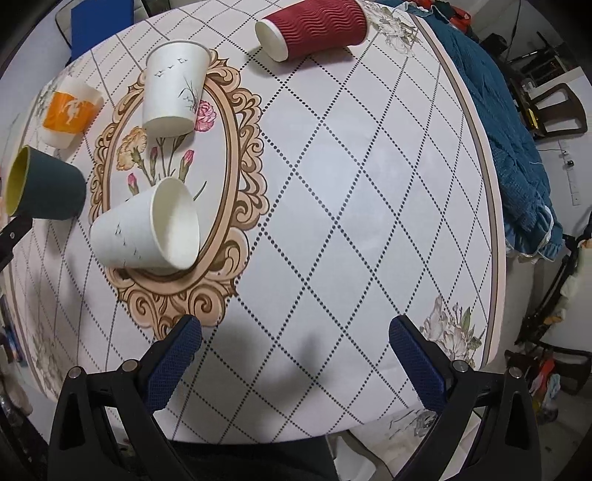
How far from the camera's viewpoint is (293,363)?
211 mm

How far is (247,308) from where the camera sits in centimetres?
20.6

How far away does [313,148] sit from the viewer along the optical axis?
0.208 metres

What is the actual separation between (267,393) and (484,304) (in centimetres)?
31.3

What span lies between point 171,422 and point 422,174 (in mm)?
430

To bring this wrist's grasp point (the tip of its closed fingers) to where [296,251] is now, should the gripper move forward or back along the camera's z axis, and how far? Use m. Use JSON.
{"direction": "forward", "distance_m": 0.079}

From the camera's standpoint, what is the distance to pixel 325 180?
0.687ft

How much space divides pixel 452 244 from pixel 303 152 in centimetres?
20.2

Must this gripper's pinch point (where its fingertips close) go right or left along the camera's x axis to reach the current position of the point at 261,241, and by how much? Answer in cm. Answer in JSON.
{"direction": "left", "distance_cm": 3.0}

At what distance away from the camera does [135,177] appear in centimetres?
19.0

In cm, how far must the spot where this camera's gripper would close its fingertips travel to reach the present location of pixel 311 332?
9.4

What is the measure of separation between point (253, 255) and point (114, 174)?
189 mm

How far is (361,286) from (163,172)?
22.9 centimetres

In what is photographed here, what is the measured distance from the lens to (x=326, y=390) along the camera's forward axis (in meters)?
0.215

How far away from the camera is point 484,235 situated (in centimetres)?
23.3

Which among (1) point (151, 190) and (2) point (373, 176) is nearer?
(1) point (151, 190)

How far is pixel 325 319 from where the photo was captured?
21.3cm

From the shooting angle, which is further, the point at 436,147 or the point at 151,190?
the point at 436,147

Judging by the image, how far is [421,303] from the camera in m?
0.224

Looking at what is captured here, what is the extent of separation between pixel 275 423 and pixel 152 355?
0.214m

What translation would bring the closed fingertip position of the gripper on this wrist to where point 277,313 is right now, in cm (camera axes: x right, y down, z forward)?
(-1.6, 2.1, 7.9)

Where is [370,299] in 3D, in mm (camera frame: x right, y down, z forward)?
(77, 48, 217)

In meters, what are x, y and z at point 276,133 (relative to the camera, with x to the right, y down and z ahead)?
(-0.017, -0.117, 0.204)

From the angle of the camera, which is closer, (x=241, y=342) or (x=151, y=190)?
(x=151, y=190)

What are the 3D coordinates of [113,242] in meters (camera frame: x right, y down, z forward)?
(-0.138, -0.007, 0.135)
